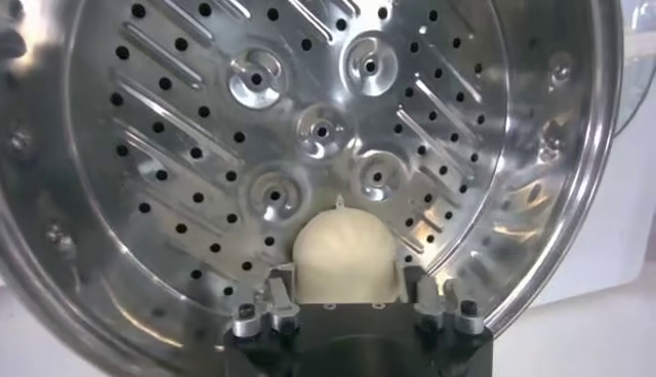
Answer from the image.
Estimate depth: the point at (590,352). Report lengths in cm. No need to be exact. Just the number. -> 46
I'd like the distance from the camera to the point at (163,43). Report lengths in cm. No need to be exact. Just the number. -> 19
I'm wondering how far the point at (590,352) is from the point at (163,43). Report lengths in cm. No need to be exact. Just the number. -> 61
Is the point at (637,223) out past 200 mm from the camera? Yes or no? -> Yes
